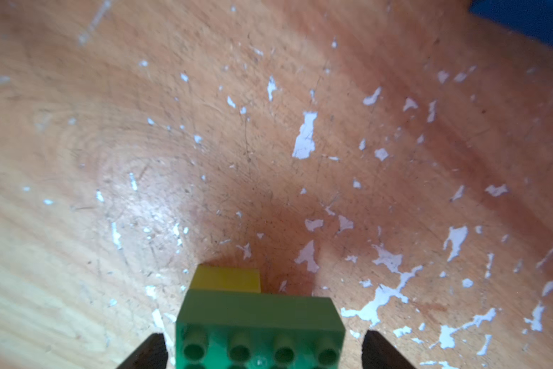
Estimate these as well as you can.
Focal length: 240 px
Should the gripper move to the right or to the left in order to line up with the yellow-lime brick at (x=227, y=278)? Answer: left
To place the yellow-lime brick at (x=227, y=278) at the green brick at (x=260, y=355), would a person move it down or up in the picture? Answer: down
